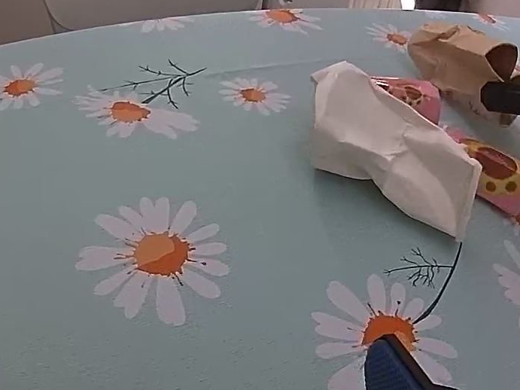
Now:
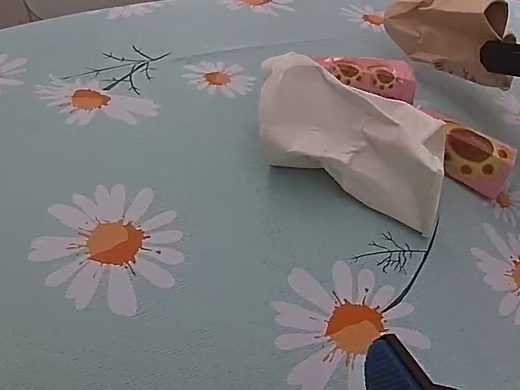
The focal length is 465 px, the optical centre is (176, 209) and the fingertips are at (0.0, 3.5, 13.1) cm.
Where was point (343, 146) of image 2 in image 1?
[386, 149]
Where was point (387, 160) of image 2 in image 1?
[428, 166]
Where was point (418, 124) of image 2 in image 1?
[451, 137]
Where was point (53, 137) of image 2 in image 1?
[93, 148]
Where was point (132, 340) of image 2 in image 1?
[179, 348]
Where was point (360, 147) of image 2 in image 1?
[402, 151]
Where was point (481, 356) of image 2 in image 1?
[501, 367]
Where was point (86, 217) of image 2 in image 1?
[133, 228]
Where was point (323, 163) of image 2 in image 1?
[369, 168]
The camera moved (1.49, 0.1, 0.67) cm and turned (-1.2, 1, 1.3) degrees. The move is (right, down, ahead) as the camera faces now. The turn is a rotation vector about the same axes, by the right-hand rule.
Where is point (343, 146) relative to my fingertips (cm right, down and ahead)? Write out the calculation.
Match in image 1: (386, 149)
Lens distortion: too large to triangulate
Depth by eye ≈ 19.3 cm
Right of the camera ≈ 7.3 cm
Down from the camera ≈ -2.8 cm
From the fingertips = (right, down, depth) − fingertips = (7.3, -2.8, 19.3) − (0.0, 3.5, 13.1) = (7.3, -6.3, 6.2) cm
Would closing now pinch that exact spot? no
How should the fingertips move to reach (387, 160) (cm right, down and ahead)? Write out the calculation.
Match in image 1: (428, 166)
Lens distortion: too large to triangulate
Depth by eye ≈ 19.0 cm
Right of the camera ≈ 9.4 cm
Down from the camera ≈ -2.2 cm
From the fingertips = (right, down, depth) − fingertips = (9.4, -2.2, 19.0) − (0.0, 3.5, 13.1) = (9.4, -5.7, 5.9) cm
Would closing now pinch that exact spot? no
